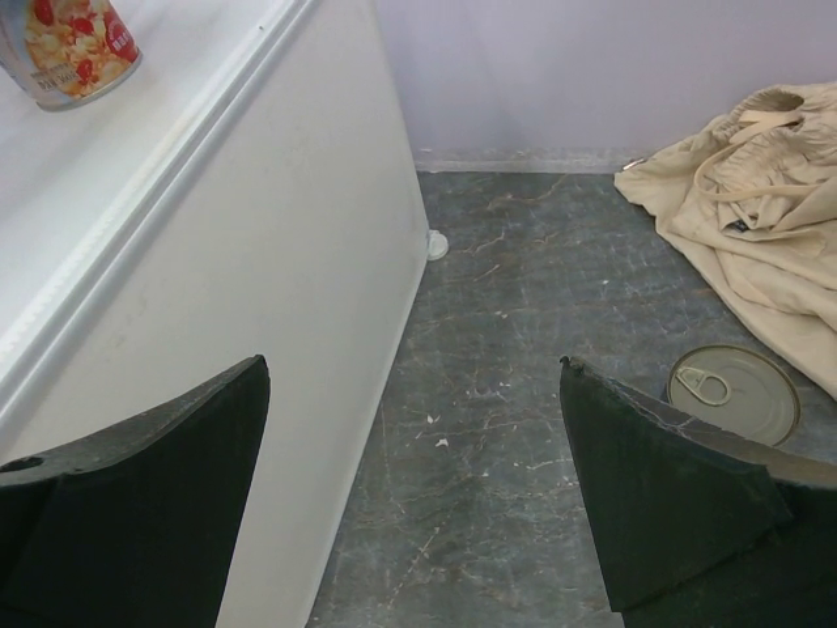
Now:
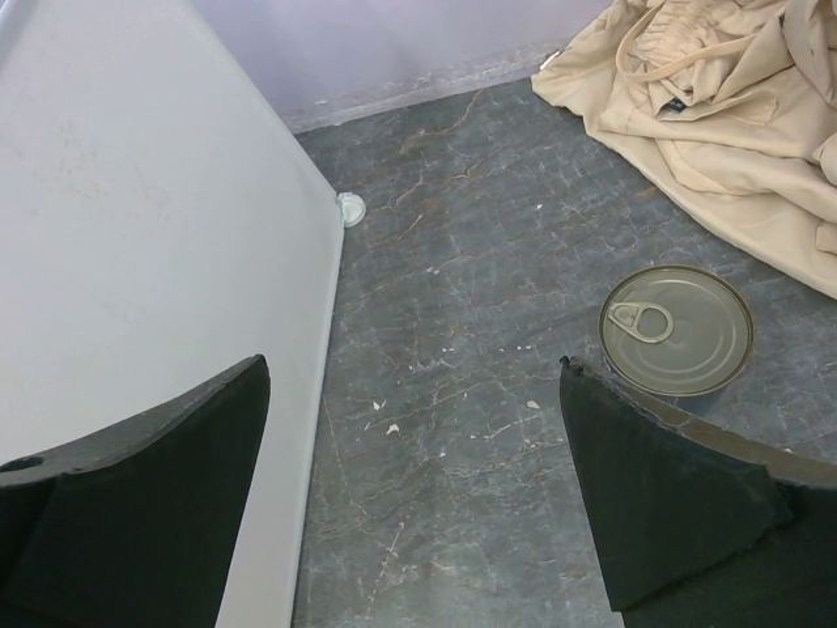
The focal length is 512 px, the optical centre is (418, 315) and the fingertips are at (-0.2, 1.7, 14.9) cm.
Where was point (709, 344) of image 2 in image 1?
[760, 416]
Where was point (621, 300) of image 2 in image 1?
[689, 365]
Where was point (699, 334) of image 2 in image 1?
[752, 406]
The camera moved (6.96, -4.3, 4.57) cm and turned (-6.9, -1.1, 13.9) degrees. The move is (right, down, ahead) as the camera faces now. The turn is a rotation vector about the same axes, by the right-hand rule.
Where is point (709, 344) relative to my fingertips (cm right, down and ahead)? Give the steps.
In image 1: (760, 416)
Lens distortion: small
Corrected for the turn = (760, 416) rotated by (6.9, 1.1, -13.9) degrees = (779, 268)
Shift in y = 268 - 344 = -76 px
Pixels from centre = 268 - 315 = -47 px
Depth = (focal length * move down - pixels from centre * move ahead) / shift = (512 * (-4.3) - (-47) * 4.57) / (-76) = (-2201.6 - (-214.79)) / (-76) = -1986.81 / (-76) = 26.1 cm
Right of the camera ~ 15.0 cm
Down from the camera ~ 1.5 cm
Offset = (right, down, depth) - fingertips = (15.0, 1.5, 26.1) - (-0.2, 1.7, 14.9) = (15.2, -0.2, 11.2) cm
If I closed now, would that point be between the fingertips? no
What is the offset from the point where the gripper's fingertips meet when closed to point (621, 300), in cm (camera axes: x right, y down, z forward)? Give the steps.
In image 1: (689, 365)
Lens distortion: small
Corrected for the turn = (689, 365) rotated by (6.9, 1.1, -13.9) degrees = (699, 235)
Shift in x = 699 - 621 = 78 px
Pixels from centre = 699 - 418 = 281 px
Depth = (focal length * move right - pixels from centre * move ahead) / shift = (512 * 6.96 - 281 * 4.57) / 78 = (3563.52 - 1284.17) / 78 = 2279.35 / 78 = 29.2 cm
Right of the camera = (x - centre x) * depth / focal length = (621 - 418) * 29.2 / 512 = 11.6 cm
Down from the camera = (y - centre y) * depth / focal length = (300 - 315) * 29.2 / 512 = -0.9 cm
Offset = (right, down, depth) - fingertips = (11.6, -0.9, 29.2) - (-0.2, 1.7, 14.9) = (11.8, -2.6, 14.3) cm
If I closed now, would that point be between the fingertips? no
